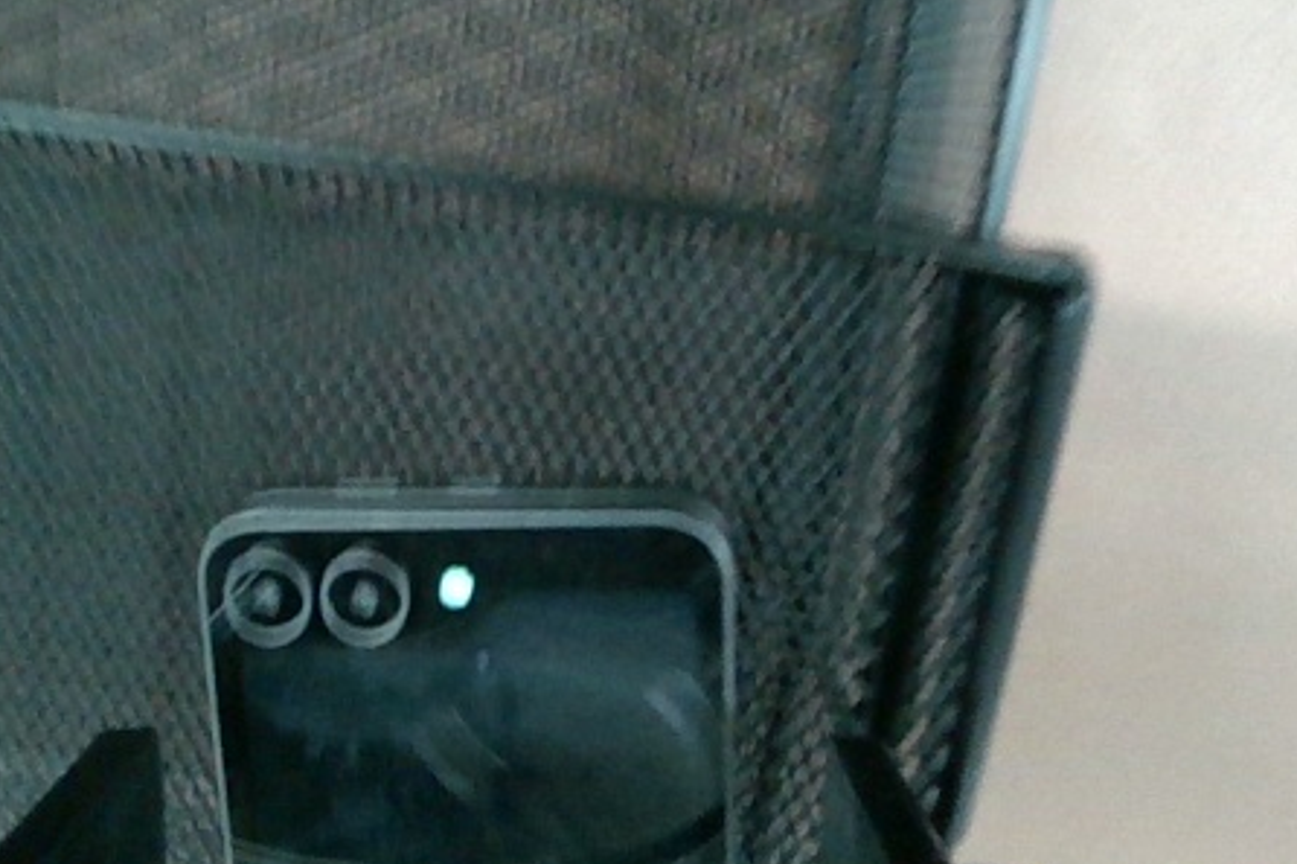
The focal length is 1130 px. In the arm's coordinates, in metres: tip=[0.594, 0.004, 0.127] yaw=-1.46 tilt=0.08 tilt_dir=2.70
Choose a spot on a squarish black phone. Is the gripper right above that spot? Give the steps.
Squarish black phone: pixel (472, 772)
Where the gripper would land: (503, 763)
Error right in the image ~ -0.003 m
Error up in the image ~ 0.003 m
Image right, in the arm's axes = (cos(yaw), sin(yaw)) = (cos(-1.46), sin(-1.46)) = (0.111, -0.994)
Image up, in the arm's axes = (-sin(yaw), cos(yaw)) = (0.994, 0.111)
Move = error right * image right + error up * image up = -0.003 * (0.111, -0.994) + 0.003 * (0.994, 0.111) = (0.003, 0.003) m
New position = tip + move = (0.594, 0.004) + (0.003, 0.003) = (0.597, 0.007) m
Distance to move = sqrt(0.003**2 + 0.003**2) = 0.004 m
Lined up (within 0.02 m)? 0.004 < 0.02, so yes
